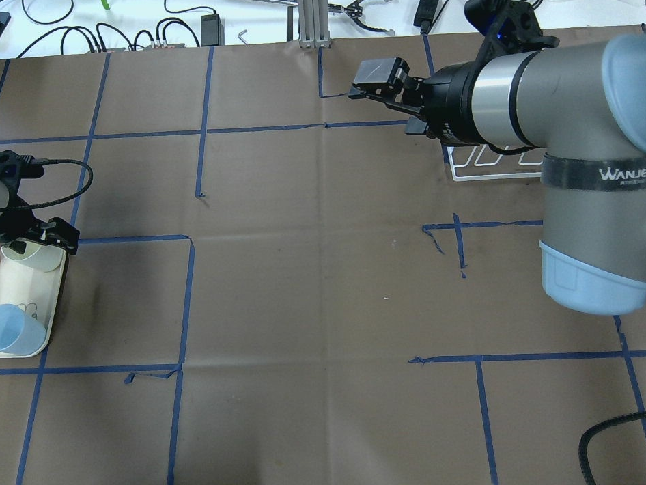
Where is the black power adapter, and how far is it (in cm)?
(212, 26), 121.6 cm
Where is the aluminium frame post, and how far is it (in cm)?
(314, 33), 102.9 cm
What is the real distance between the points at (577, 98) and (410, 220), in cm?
56.7
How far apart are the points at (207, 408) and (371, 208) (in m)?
0.45
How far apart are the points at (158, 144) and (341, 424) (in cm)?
65.4
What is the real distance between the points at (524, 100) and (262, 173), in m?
0.65
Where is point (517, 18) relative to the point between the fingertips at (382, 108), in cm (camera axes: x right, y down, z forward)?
9.9, -4.0, -14.5
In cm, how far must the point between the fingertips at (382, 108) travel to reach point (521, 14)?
18.2
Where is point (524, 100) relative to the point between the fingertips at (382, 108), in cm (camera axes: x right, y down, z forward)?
7.6, 5.2, -21.2
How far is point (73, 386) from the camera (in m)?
0.80
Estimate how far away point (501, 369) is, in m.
0.77
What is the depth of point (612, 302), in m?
0.34
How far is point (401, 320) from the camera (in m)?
0.81
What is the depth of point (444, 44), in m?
1.05
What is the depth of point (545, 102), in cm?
34.1
